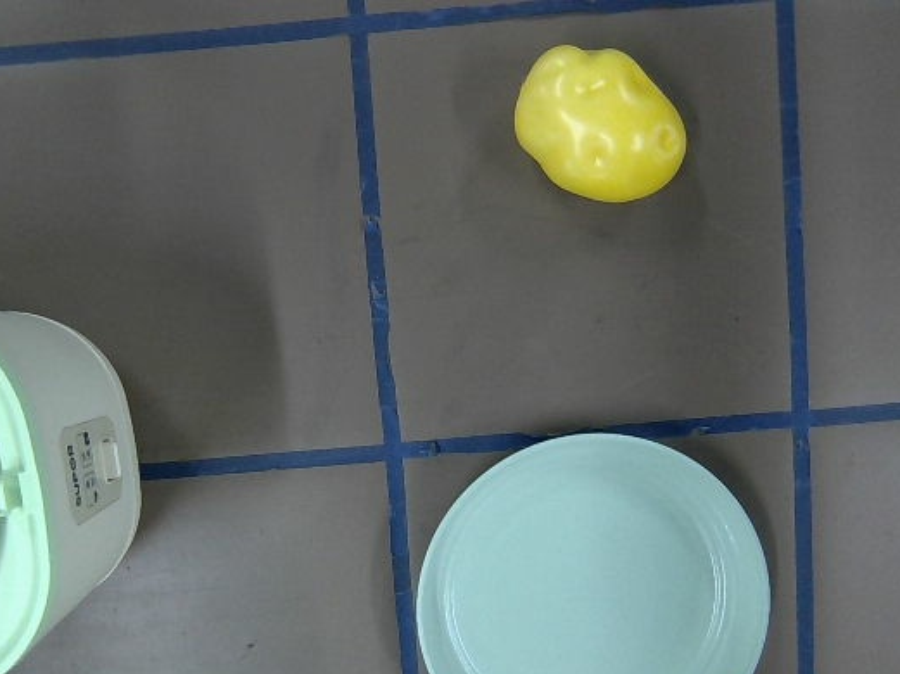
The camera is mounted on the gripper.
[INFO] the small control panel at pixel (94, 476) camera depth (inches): 14.6
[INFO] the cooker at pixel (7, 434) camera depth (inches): 12.2
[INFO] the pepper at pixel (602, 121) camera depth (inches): 16.0
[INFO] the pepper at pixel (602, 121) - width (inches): 3.7
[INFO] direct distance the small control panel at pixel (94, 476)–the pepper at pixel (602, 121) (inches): 12.0
